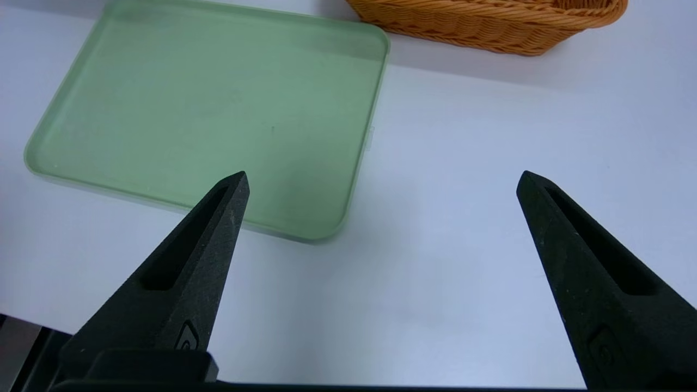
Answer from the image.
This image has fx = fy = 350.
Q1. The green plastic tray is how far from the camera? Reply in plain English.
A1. The green plastic tray appears at a camera distance of 16.6 in.

